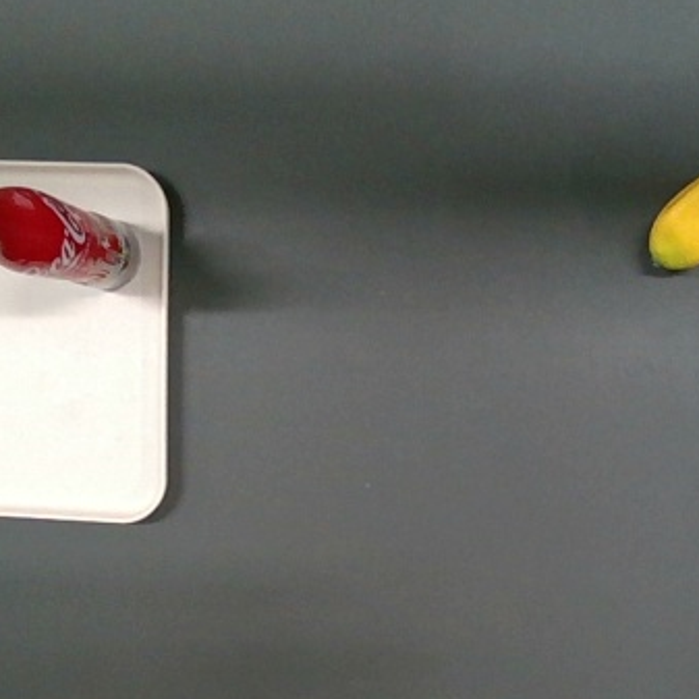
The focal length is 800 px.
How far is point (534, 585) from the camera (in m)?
0.608
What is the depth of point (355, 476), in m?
0.605
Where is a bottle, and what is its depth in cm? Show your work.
Location: (25, 229)
Edge pixels: (12, 269), (38, 190)
Span in pixels = √((38 − 12)² + (269 − 190)²) = 83 px
True span ≈ 5.0 cm
Distance = focal length × true span / span in pixels = 800 × 5.0 / 83 = 48.2 cm
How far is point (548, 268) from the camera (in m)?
0.585
